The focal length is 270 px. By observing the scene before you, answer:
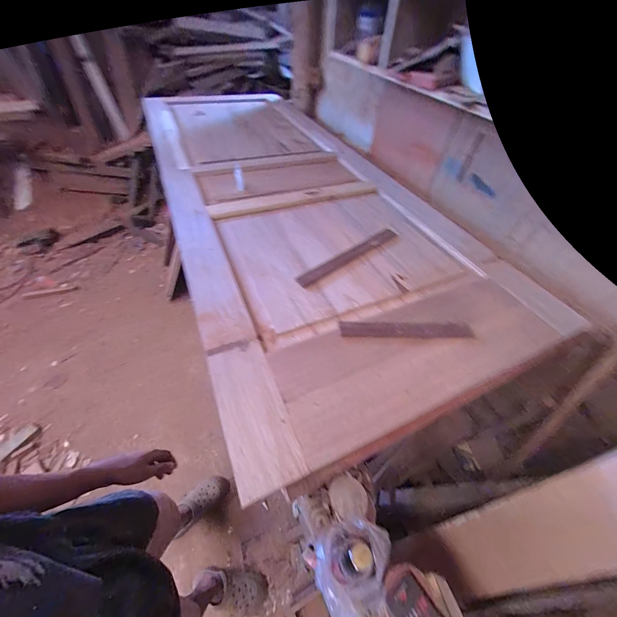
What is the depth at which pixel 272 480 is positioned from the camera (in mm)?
376

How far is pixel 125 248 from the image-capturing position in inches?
88.64

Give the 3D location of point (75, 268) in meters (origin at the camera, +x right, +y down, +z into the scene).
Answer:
(-1.867, -0.320, 2.134)

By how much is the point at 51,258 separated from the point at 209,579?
247.2cm

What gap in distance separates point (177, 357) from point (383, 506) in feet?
4.880

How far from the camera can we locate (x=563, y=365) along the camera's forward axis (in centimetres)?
88.0

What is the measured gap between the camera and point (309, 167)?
111.3 cm

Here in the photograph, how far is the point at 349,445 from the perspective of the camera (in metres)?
0.417

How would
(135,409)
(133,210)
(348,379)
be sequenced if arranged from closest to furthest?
(348,379) → (135,409) → (133,210)

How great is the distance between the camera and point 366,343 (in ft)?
1.773

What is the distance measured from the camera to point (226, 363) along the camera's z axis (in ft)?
1.608

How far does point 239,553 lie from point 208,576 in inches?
5.28

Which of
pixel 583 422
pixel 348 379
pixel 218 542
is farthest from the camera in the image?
pixel 218 542

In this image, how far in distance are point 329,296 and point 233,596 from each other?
1.205 m

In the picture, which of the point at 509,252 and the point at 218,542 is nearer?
the point at 509,252

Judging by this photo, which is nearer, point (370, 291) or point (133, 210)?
point (370, 291)

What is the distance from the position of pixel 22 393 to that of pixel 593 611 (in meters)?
2.477

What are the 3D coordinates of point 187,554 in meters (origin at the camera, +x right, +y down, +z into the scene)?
(-0.495, 1.009, 1.091)

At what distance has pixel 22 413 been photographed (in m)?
1.463

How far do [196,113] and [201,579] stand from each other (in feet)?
8.303

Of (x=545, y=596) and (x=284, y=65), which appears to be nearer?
(x=545, y=596)

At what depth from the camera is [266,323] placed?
57.0 centimetres

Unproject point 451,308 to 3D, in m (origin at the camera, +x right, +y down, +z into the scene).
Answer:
(0.329, -0.001, 0.612)
